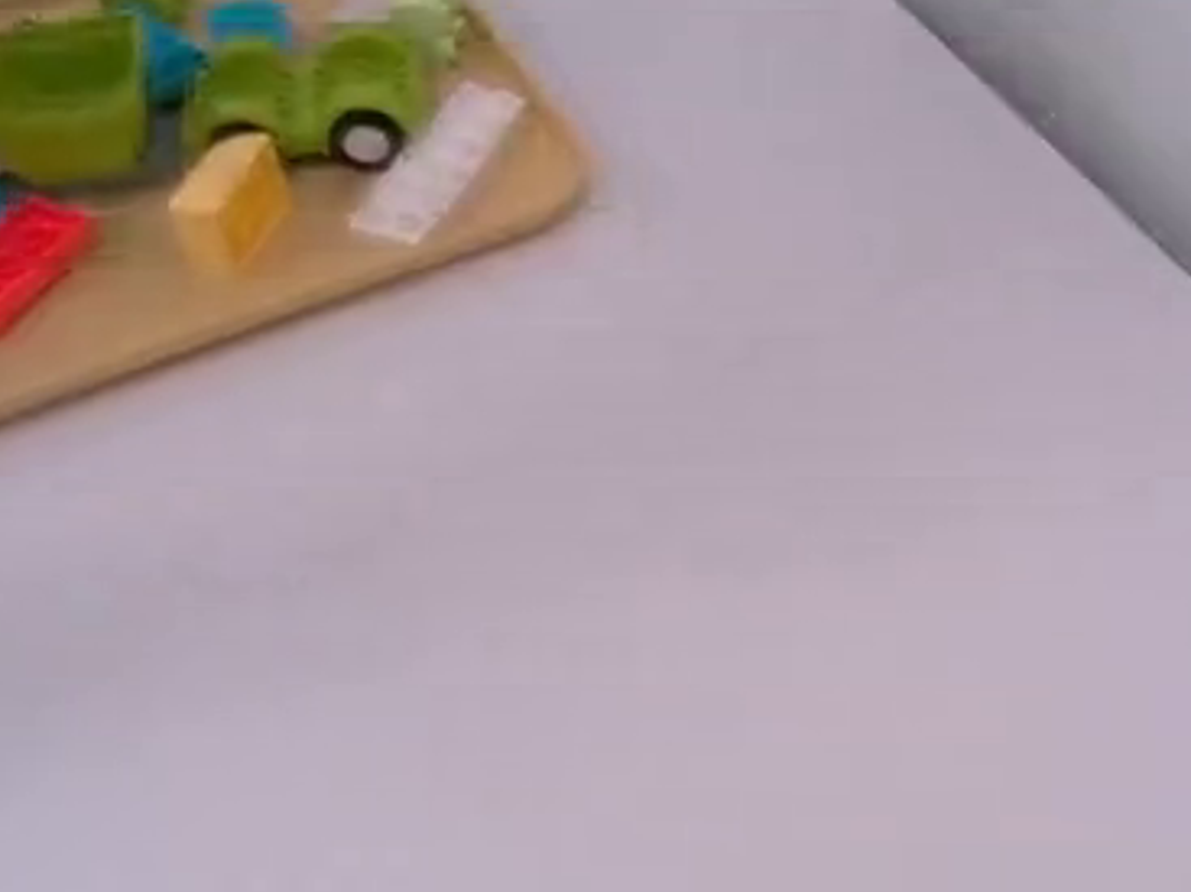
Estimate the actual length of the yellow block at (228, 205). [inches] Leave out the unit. 2.0
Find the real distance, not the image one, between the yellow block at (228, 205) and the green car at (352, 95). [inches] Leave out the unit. 3.0
